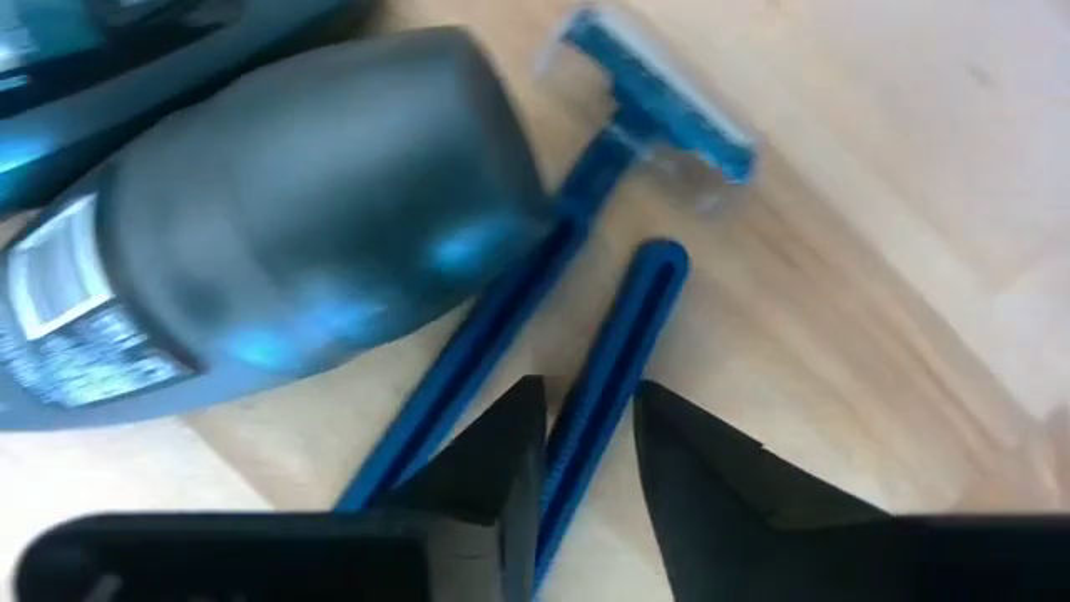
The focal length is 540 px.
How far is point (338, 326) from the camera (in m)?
0.07
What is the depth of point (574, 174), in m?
0.11
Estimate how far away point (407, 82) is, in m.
0.07
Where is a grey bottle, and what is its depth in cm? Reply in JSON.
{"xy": [286, 251], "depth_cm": 7.0}
